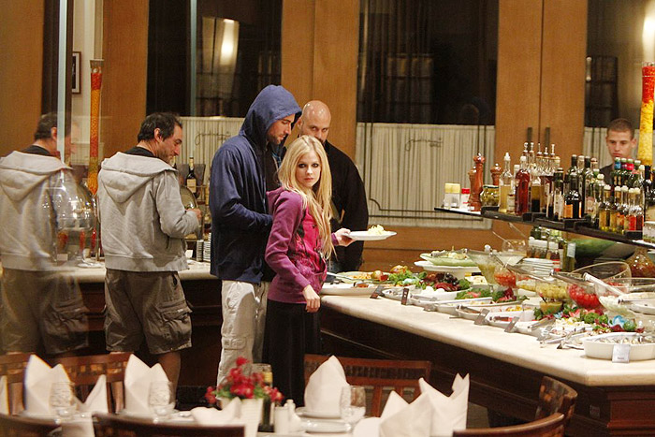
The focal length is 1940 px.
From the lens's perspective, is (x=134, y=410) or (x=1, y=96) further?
(x=134, y=410)

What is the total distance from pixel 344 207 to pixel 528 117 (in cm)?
244

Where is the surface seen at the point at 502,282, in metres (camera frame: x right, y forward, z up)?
(0.81, 8.99, -0.29)

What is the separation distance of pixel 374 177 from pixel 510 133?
1.04 m

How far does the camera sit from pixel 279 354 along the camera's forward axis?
8673 mm

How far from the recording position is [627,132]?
12689 mm

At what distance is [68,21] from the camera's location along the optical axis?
4174 mm

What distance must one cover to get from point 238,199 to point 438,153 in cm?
548

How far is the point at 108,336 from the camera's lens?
9901mm

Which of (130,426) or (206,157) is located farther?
(206,157)

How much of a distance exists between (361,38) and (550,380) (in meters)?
8.40

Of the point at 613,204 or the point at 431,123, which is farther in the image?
the point at 431,123

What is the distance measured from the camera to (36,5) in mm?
3602

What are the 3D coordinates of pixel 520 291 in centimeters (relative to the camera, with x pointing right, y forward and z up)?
(91, 919, -35)

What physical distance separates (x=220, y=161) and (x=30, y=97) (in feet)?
17.7

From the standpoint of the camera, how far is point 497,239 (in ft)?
45.4

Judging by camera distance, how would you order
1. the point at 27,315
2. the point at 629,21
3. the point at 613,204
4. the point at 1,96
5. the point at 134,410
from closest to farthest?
the point at 1,96 < the point at 27,315 < the point at 134,410 < the point at 613,204 < the point at 629,21

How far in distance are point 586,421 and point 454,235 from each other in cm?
748

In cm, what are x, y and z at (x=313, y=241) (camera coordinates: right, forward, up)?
(-6, 872, -10)

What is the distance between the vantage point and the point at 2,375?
564 cm

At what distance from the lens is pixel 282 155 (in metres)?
9.88

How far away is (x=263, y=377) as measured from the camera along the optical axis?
210 inches

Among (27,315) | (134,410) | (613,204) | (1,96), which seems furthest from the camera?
(613,204)
